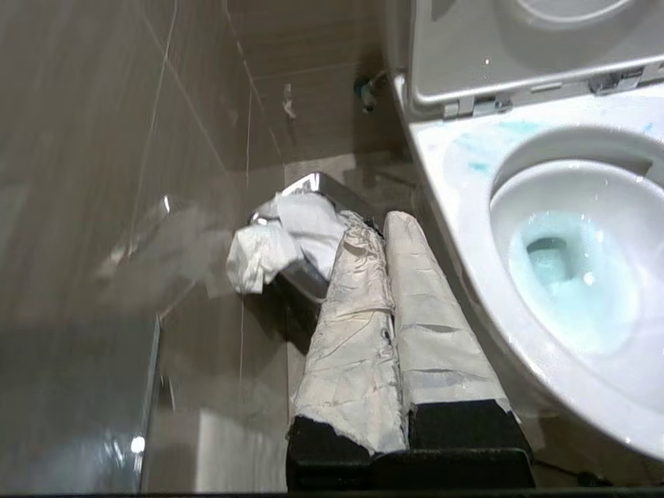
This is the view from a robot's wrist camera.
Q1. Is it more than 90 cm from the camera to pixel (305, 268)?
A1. No.

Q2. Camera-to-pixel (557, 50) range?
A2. 57.0 cm.

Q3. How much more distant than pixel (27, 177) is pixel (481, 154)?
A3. 32.2 cm.

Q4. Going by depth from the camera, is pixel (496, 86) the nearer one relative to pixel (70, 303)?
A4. No.

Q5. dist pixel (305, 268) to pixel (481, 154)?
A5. 30.1 cm.

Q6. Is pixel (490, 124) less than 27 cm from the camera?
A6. No.

